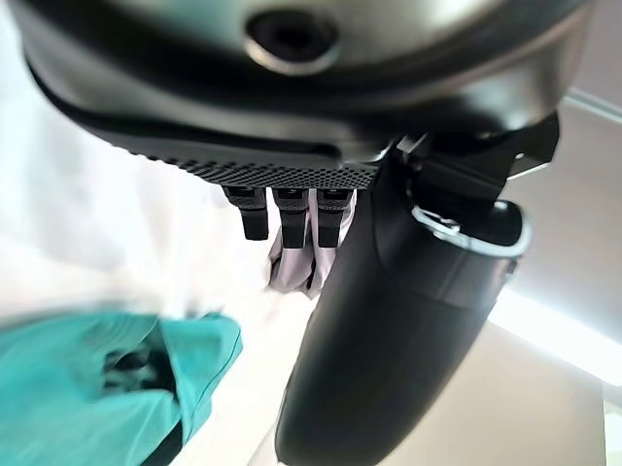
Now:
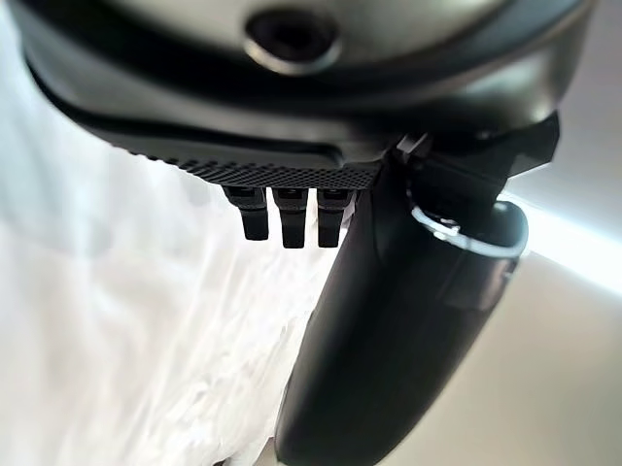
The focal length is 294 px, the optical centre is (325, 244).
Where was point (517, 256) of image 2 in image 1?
on the gripper
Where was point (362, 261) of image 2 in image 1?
on the gripper
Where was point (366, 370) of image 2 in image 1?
on the gripper
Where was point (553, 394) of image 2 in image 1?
out of view
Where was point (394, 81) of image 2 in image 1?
on the gripper
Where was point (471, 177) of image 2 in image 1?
on the gripper
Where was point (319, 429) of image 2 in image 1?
on the gripper
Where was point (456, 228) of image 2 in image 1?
on the gripper
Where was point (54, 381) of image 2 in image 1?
out of view
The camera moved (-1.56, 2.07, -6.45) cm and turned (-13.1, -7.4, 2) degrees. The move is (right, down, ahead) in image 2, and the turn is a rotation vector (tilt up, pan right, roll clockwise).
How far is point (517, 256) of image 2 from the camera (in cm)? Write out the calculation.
Same point in image 1: it moves with the camera, so can't triangulate
Depth ≈ 6.1 cm
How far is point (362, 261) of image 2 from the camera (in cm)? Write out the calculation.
Same point in image 1: it moves with the camera, so can't triangulate
Depth ≈ 6.8 cm
